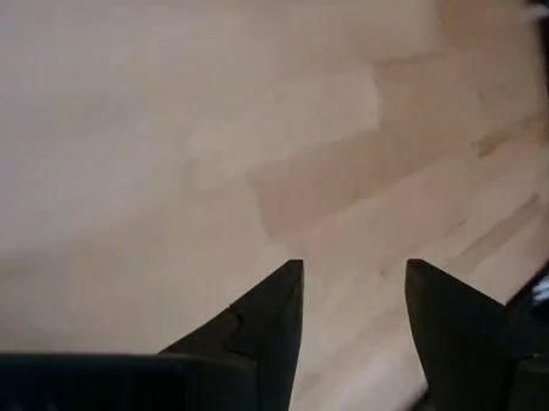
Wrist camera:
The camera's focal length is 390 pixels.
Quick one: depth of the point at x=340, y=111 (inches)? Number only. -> 11.6
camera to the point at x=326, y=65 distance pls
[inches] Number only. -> 11.4
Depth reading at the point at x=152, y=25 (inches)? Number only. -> 8.7
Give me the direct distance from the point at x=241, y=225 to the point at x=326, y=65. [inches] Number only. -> 5.4
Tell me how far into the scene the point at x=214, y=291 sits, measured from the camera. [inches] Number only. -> 9.3
